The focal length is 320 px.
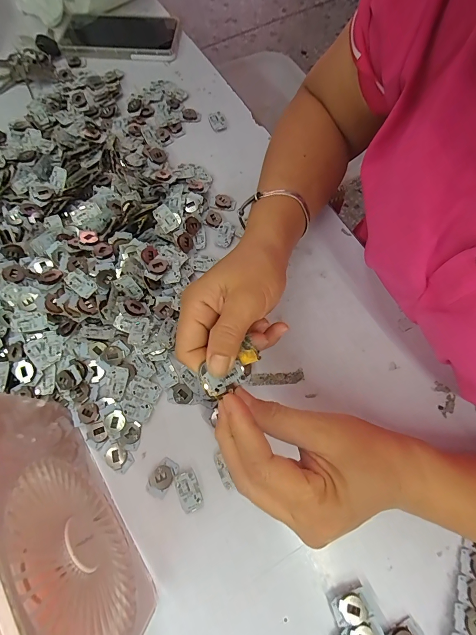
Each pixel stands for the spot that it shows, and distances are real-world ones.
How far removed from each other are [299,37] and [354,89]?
68.37 inches

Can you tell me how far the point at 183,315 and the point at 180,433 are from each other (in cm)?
12.3

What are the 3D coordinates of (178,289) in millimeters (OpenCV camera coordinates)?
(-60, -29, 319)

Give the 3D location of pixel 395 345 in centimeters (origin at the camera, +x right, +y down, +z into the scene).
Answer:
(15.5, 2.7, 31.2)

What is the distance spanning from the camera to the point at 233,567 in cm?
25.1

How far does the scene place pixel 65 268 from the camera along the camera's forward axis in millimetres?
301

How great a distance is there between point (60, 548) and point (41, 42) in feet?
1.950

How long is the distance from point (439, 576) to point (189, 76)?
2.002 feet

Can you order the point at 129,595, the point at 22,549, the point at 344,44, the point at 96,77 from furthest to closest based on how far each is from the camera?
the point at 96,77 → the point at 344,44 → the point at 129,595 → the point at 22,549

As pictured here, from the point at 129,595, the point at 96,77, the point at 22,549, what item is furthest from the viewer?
the point at 96,77

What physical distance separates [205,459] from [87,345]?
0.149 metres

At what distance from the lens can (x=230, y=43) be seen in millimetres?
1529

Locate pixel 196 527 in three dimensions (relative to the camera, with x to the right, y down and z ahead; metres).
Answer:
(-0.034, 0.172, 0.258)

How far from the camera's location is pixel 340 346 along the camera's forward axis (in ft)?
1.026

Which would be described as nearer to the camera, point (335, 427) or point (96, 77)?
point (335, 427)

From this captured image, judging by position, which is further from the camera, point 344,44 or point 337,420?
point 344,44

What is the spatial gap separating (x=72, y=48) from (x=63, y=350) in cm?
44.5

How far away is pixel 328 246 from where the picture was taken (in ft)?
1.148

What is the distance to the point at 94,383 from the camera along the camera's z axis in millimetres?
294

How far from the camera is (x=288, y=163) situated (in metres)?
0.298

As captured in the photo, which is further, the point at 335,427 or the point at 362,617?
the point at 362,617

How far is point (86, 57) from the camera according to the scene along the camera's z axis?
444mm

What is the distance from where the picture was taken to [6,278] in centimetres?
30.9
